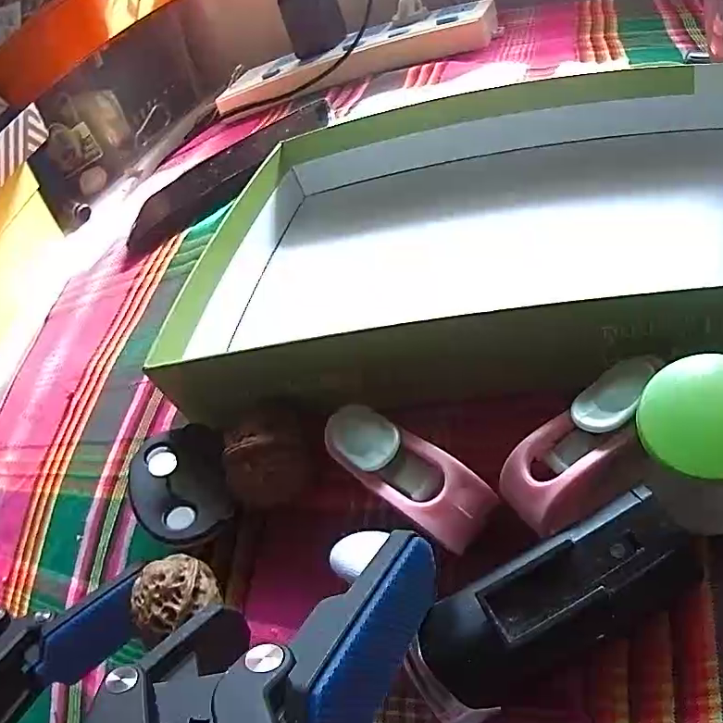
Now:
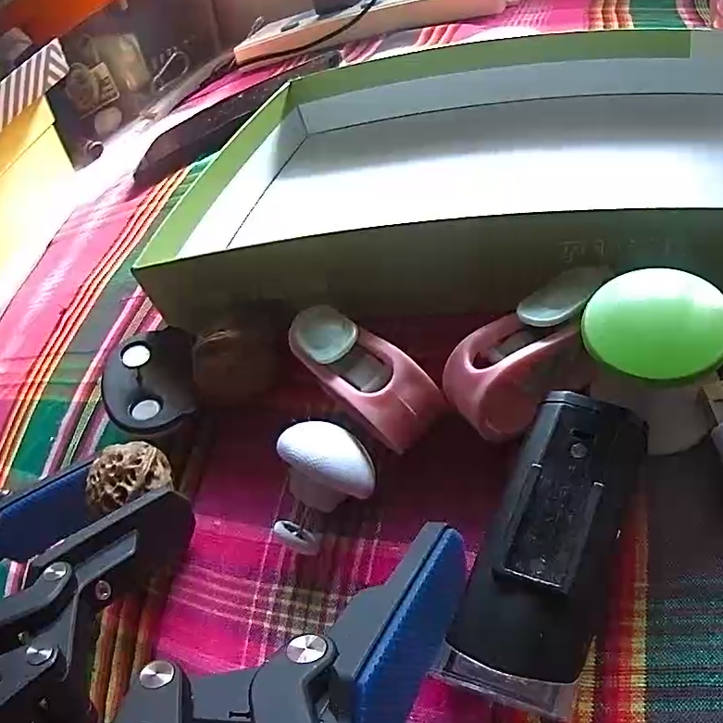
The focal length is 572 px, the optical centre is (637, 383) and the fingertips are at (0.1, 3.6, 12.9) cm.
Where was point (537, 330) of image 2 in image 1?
[593, 435]
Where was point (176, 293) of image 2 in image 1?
[195, 392]
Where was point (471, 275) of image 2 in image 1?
[509, 362]
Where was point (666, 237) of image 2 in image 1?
[705, 316]
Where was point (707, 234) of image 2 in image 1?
out of view
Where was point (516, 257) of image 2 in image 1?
[554, 343]
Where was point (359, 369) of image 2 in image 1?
[406, 473]
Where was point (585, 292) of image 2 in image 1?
[636, 386]
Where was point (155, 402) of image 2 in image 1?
[188, 509]
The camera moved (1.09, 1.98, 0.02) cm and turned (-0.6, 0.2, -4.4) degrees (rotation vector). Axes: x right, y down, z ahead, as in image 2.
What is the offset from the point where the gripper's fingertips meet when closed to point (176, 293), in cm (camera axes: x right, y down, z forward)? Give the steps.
In image 1: (195, 392)
Lens distortion: too large to triangulate
Depth by eye ≈ 14.2 cm
Right of the camera ≈ -15.3 cm
Down from the camera ≈ -3.0 cm
From the fingertips = (right, down, depth) - fingertips = (-15.3, -3.0, 14.2) - (0.1, 3.6, 12.9) = (-15.4, -6.6, 1.3) cm
Between the fingers? no
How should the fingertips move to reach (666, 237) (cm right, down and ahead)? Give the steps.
In image 1: (705, 316)
Lens distortion: small
Without the rotation = (705, 316) rotated by (0.6, -0.2, 4.4) degrees = (708, 315)
Shift in y = 315 - 237 = 78 px
Pixels from centre = 315 - 383 = -68 px
Depth = (focal length · move down - pixels from centre · move ahead) / shift = (572 · 1.98 - (-68) · 0.02) / 78 = (1132.56 - (-1.36)) / 78 = 1133.92 / 78 = 14.5 cm
Right of the camera = (x - centre x) · depth / focal length = (666 - 637) · 14.5 / 572 = 0.7 cm
Down from the camera = (y - centre y) · depth / focal length = (237 - 383) · 14.5 / 572 = -3.7 cm
From the fingertips = (right, down, depth) - fingertips = (0.7, -3.7, 14.5) - (0.1, 3.6, 12.9) = (0.6, -7.3, 1.6) cm
Between the fingers? no
